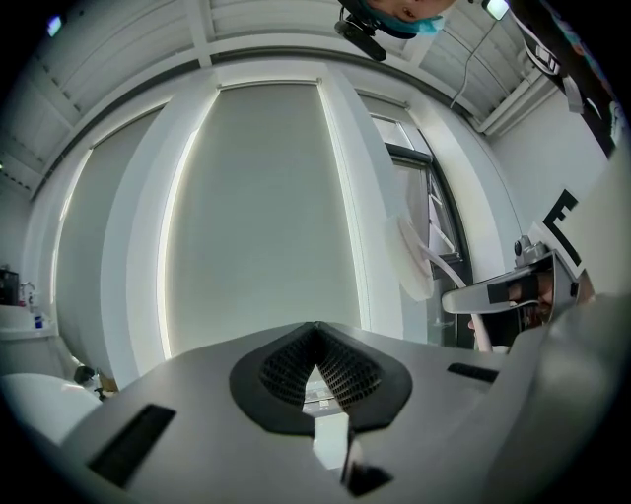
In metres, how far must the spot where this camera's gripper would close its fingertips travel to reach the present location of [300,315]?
0.466

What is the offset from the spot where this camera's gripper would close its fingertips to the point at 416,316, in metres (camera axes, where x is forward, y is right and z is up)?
(0.259, 0.291, -0.142)

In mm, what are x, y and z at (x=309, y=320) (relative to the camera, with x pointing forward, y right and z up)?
(530, -23, -264)

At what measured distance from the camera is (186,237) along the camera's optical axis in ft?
1.698

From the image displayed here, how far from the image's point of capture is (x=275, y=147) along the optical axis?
660 mm

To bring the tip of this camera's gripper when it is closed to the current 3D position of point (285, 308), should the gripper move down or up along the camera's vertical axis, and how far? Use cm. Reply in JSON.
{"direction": "down", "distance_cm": 16.4}

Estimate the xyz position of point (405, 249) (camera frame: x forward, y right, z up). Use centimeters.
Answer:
(17.6, 11.7, 0.1)

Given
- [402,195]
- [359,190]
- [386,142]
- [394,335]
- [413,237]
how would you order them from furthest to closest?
1. [386,142]
2. [359,190]
3. [402,195]
4. [394,335]
5. [413,237]

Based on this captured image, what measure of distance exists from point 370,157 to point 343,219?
0.270 meters

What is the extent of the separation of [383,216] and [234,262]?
1.816 feet

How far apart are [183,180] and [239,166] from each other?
299 mm

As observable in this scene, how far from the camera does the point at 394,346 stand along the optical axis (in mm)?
63

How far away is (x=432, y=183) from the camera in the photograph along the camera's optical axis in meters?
1.008

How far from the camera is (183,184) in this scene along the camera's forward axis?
21.82 inches

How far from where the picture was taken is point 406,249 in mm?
175

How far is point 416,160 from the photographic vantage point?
963 mm

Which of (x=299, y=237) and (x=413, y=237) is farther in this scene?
(x=299, y=237)

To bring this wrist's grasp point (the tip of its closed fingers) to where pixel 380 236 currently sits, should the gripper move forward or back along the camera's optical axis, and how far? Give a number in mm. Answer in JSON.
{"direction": "forward", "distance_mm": 343}

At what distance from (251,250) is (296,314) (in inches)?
11.71

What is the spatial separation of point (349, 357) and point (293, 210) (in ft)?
1.951

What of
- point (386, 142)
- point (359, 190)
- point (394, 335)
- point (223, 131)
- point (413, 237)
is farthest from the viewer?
point (386, 142)

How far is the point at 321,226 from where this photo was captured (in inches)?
24.01

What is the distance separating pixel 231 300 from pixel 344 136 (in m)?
0.879

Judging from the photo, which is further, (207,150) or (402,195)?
(207,150)

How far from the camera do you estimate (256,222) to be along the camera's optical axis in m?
0.574

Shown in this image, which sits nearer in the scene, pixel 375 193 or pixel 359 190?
pixel 375 193

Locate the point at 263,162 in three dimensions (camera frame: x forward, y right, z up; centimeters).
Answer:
(63.3, -24.6, 42.1)
